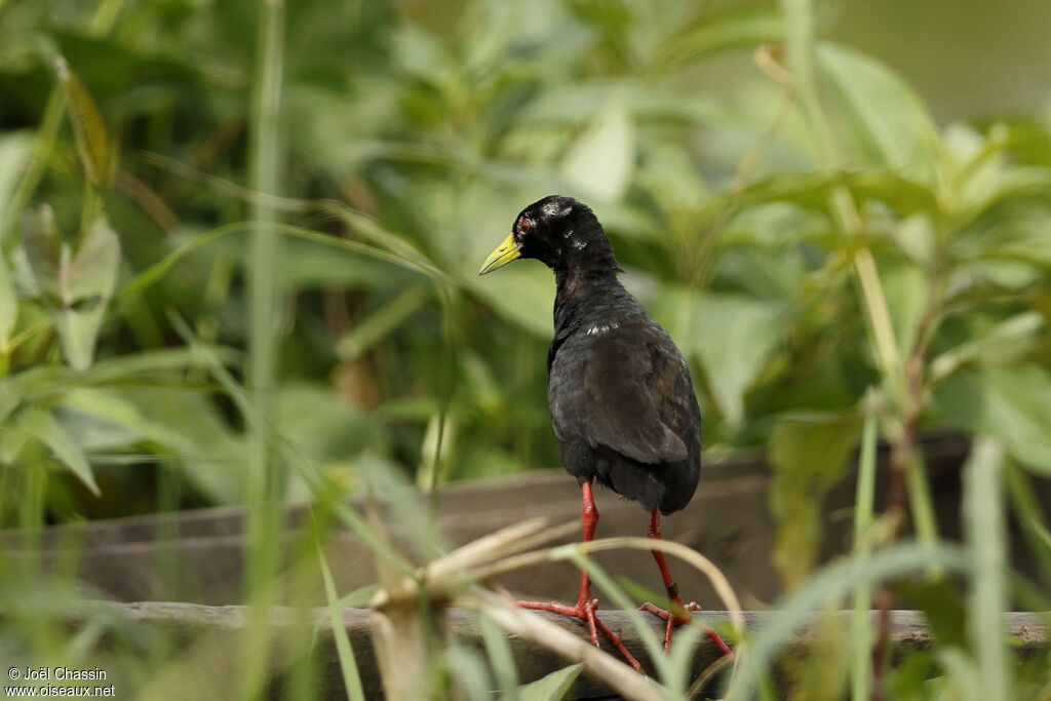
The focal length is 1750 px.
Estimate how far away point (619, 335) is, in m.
0.678
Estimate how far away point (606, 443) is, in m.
0.659
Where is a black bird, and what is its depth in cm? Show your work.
Location: (610, 389)
Opposite edges: (563, 200), (668, 641)
Span in pixels = √((668 - 563)² + (641 - 200)²) = 453 px
Physical span ≈ 17.5 cm
Depth = focal length × physical span / span in pixels = 1750 × 17.5 / 453 = 67.6 cm
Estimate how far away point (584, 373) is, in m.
0.670
